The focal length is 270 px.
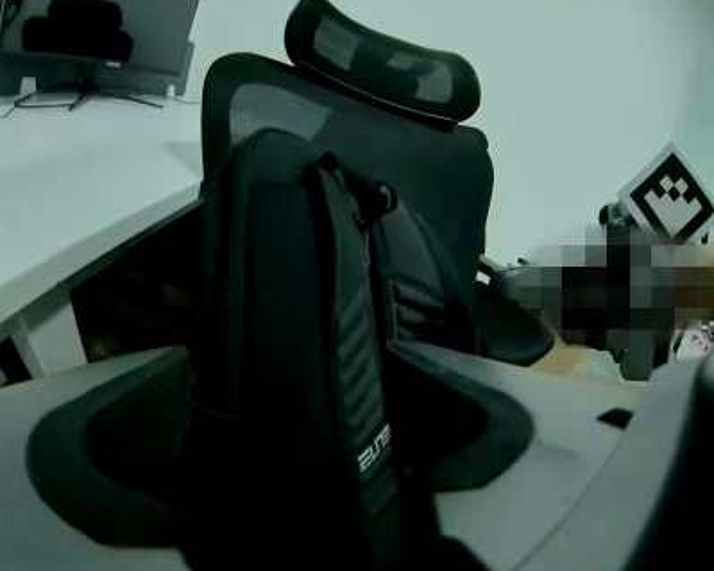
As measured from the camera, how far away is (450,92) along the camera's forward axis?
418 millimetres

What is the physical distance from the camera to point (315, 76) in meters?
0.31

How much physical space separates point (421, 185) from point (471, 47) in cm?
118.2

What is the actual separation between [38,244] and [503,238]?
179.4 cm

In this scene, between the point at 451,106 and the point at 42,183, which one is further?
the point at 451,106

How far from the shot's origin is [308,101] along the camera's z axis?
31.3 cm

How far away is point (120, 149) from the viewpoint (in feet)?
0.88

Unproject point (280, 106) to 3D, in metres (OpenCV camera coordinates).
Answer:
(-0.093, -0.233, 0.291)

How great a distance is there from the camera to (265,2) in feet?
2.47

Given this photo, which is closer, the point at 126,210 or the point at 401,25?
the point at 126,210

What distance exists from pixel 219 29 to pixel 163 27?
0.55 metres

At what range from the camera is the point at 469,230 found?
47.8cm

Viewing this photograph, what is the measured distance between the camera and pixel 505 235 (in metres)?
1.52

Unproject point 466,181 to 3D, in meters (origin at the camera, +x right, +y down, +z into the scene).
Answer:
(0.200, -0.174, 0.458)

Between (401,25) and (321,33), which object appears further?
(401,25)

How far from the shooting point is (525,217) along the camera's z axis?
147.2 cm

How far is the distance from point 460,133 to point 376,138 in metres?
0.20

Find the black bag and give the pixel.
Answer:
(289, 298)
